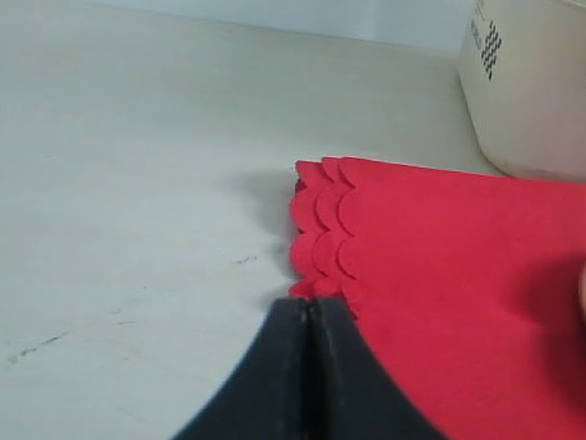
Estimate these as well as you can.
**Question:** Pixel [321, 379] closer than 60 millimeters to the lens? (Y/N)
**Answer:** N

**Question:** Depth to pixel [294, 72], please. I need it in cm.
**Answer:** Somewhere near 57.1 centimeters.

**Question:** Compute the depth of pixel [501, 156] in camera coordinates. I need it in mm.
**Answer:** The depth is 460 millimeters.

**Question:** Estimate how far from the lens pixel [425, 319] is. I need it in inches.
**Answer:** Roughly 13.2 inches.

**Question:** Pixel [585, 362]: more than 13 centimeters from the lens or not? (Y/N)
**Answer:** Y

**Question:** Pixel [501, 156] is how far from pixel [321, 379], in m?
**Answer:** roughly 0.404 meters

